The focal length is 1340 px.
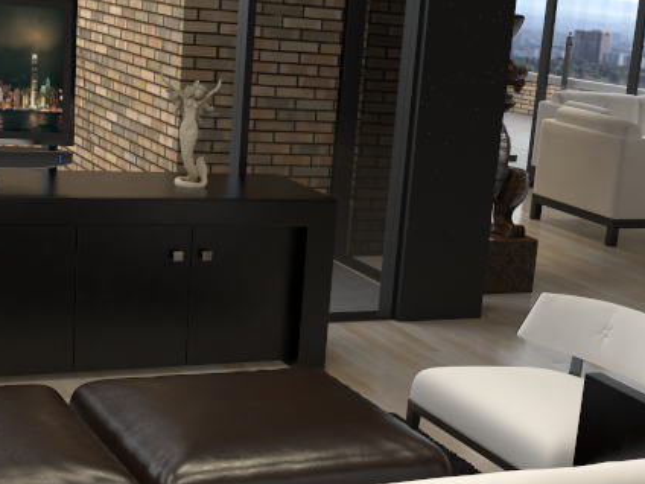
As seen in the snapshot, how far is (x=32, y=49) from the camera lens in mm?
5248

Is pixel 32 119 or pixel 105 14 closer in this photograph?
pixel 32 119

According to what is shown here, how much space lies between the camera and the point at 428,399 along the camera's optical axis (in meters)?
4.29

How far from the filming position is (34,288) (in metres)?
5.21

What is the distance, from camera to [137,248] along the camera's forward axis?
5.35m

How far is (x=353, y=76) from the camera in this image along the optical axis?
6.39 m

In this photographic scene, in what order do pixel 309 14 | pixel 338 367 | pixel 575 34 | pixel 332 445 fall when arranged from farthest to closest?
pixel 575 34, pixel 309 14, pixel 338 367, pixel 332 445

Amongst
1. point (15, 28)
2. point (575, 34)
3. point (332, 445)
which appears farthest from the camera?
point (575, 34)

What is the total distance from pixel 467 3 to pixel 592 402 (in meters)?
3.53

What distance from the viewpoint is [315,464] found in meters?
3.40

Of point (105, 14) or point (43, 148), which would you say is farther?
point (105, 14)

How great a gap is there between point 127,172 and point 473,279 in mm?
1942

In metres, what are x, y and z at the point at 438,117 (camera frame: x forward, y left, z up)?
(6.52, -0.56, 0.59)

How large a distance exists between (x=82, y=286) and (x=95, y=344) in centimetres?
24

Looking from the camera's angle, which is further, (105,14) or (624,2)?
(624,2)

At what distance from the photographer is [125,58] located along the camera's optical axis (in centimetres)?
591

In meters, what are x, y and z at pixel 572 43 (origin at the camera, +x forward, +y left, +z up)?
(11.67, -2.16, 1.71)

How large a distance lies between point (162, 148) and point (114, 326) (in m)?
1.01

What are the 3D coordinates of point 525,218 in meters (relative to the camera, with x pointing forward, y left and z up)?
(10.03, -1.52, 0.18)

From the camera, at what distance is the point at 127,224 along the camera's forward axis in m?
5.22

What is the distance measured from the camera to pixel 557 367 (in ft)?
19.9

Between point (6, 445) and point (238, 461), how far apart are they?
0.55 m

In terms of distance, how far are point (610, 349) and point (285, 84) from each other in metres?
2.44
